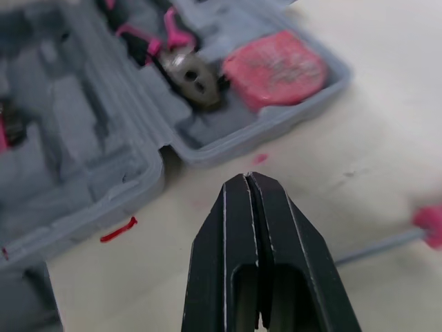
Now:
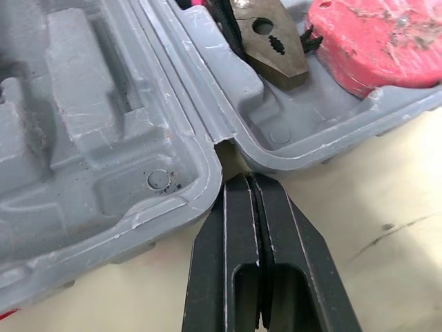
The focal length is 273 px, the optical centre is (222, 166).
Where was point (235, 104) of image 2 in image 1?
[173, 124]
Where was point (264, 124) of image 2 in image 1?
[197, 134]
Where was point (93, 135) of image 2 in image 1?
[85, 151]
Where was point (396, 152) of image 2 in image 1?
[290, 144]
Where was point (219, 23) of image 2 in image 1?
[161, 76]
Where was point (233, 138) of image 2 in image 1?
[169, 144]
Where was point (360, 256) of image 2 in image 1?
hidden
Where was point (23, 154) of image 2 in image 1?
[42, 167]
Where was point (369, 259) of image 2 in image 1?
hidden
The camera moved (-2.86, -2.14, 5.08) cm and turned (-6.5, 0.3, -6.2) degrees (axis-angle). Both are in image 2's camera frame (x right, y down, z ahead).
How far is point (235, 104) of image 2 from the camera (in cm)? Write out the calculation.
Match in image 1: (173, 124)
Lens distortion: small
With the camera's turn undone = (173, 124) rotated by (6.5, -0.3, 6.2) degrees = (177, 86)
Parallax in x = 177 - 235 = -58 px
Pixels from centre = 177 - 222 = -45 px
Depth = (focal length · move right - pixels from centre · move ahead) / parallax = (273 · (-2.86) - (-45) · 5.08) / (-58) = (-780.78 - (-228.6)) / (-58) = -552.18 / (-58) = 9.5 cm
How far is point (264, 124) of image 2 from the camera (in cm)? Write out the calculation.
Match in image 1: (197, 134)
Lens distortion: small
With the camera's turn undone = (197, 134) rotated by (6.5, -0.3, 6.2) degrees = (200, 99)
Parallax in x = 200 - 264 = -64 px
Pixels from centre = 200 - 222 = -22 px
Depth = (focal length · move right - pixels from centre · move ahead) / parallax = (273 · (-2.86) - (-22) · 5.08) / (-64) = (-780.78 - (-111.76)) / (-64) = -669.02 / (-64) = 10.5 cm
